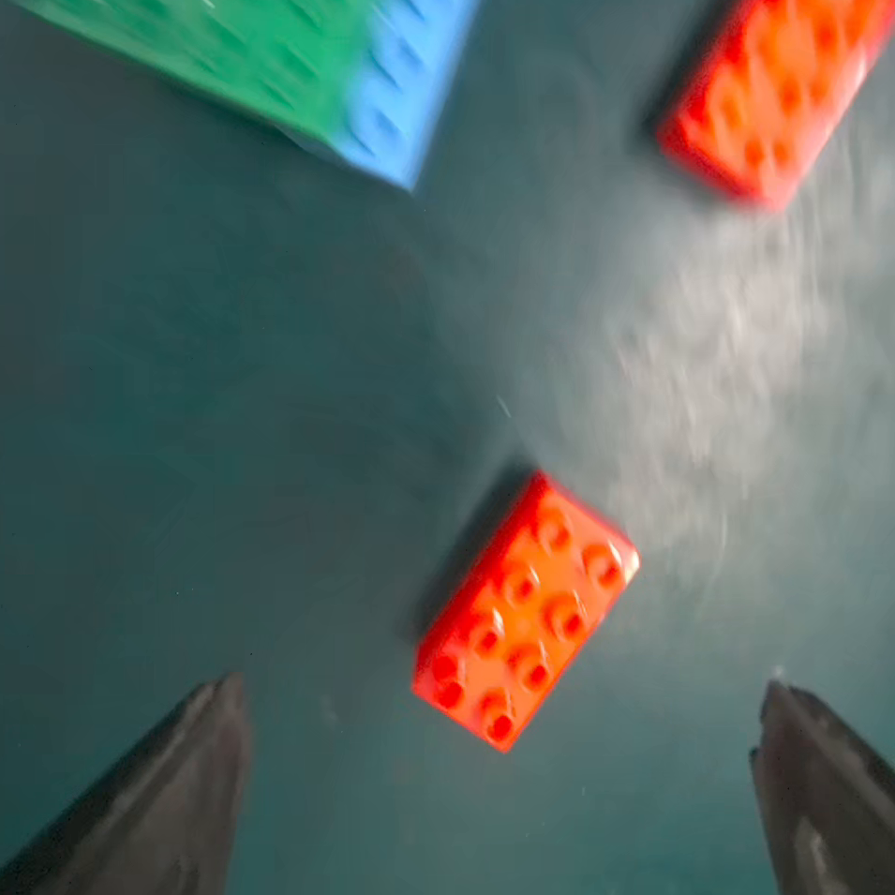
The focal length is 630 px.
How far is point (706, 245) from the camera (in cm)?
17.6
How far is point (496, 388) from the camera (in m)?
0.18
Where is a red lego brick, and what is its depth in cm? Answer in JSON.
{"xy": [555, 568], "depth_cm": 16.9}
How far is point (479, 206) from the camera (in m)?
0.17
